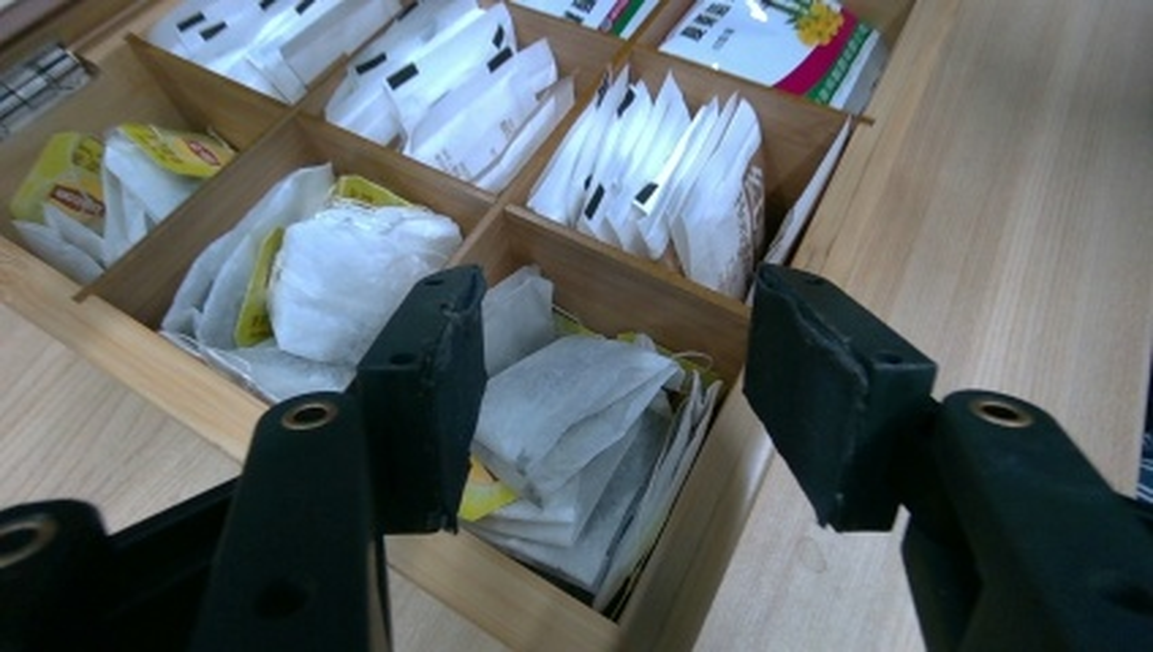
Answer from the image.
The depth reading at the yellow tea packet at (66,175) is 0.174m.
